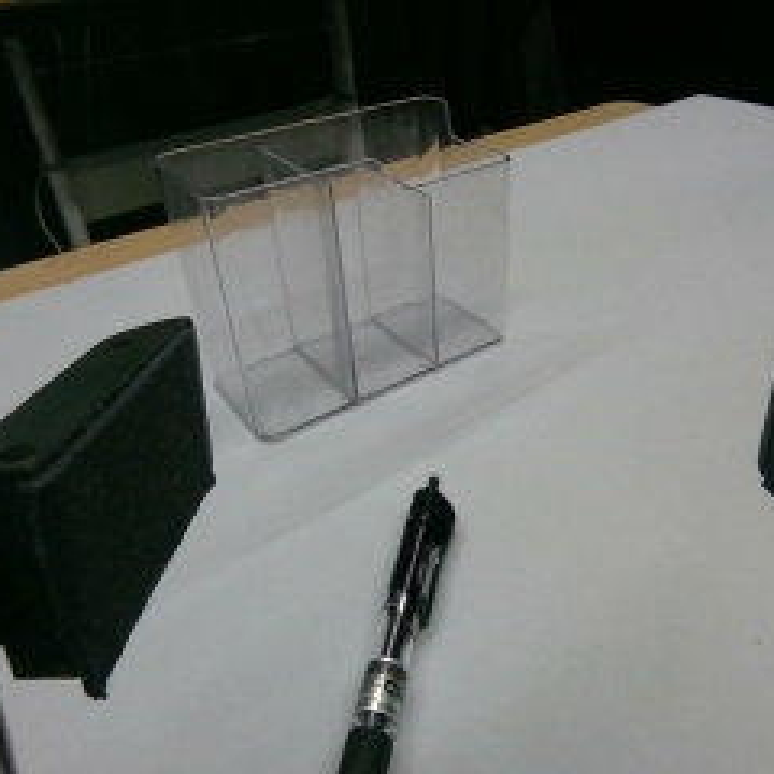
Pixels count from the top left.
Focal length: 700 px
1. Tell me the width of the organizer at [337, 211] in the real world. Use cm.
13.0 centimeters
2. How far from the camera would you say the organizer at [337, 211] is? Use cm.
24.9 centimeters
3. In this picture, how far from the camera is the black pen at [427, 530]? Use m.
0.224 meters
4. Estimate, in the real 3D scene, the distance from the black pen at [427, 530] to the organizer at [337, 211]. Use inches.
4.6 inches
